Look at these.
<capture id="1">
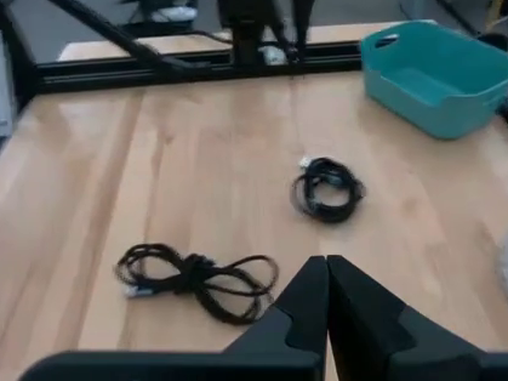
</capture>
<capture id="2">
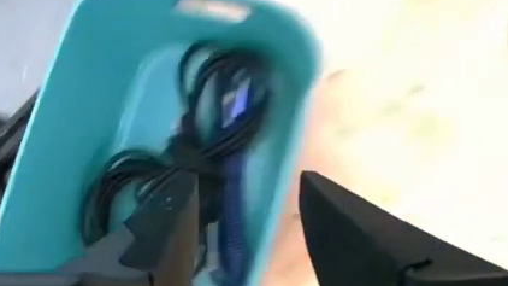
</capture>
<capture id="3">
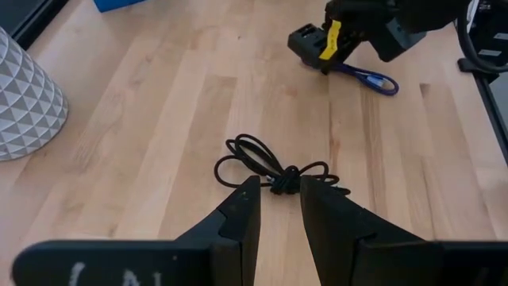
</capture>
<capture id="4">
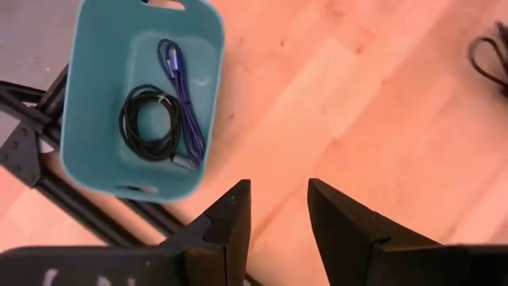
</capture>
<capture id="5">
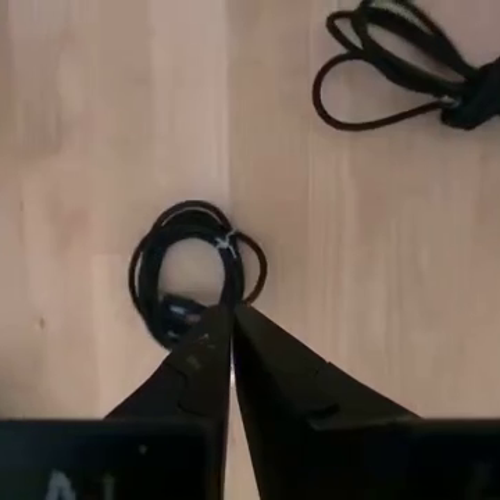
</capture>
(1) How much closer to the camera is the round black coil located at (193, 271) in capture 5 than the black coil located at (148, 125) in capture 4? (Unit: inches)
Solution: 1.8 in
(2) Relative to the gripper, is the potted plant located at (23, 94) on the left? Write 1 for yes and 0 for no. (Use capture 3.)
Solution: 1
